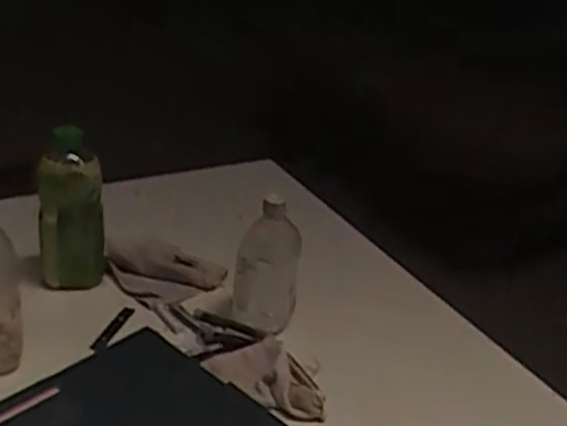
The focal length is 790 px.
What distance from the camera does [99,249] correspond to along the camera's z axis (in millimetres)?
1107

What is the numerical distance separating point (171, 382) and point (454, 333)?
46.7 cm

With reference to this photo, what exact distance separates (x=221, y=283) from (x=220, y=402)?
294 millimetres

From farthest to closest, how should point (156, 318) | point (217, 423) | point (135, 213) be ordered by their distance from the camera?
1. point (135, 213)
2. point (156, 318)
3. point (217, 423)

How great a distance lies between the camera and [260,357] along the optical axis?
0.96m

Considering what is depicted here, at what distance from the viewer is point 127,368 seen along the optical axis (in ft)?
2.85

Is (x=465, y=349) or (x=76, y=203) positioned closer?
(x=76, y=203)

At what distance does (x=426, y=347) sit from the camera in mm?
1155

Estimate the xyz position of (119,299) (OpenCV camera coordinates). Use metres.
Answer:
(-0.229, 0.121, 1.094)

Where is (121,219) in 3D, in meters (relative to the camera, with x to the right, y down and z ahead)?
(-0.253, 0.010, 1.229)

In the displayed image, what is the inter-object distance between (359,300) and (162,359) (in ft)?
1.39

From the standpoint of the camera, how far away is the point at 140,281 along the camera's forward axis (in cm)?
111.2

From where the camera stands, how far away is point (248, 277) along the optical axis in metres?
1.01

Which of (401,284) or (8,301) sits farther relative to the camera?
(401,284)

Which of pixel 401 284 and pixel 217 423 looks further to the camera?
pixel 401 284

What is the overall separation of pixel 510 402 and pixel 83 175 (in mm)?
641

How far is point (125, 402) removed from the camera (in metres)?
0.81

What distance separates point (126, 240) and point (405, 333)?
1.463 ft

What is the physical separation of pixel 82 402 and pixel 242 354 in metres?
0.23

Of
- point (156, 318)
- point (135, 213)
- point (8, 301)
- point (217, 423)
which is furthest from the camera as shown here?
point (135, 213)

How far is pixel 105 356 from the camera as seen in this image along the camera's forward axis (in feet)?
2.90

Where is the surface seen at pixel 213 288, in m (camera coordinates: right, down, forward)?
(-0.101, 0.108, 1.130)

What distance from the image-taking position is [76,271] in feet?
3.51
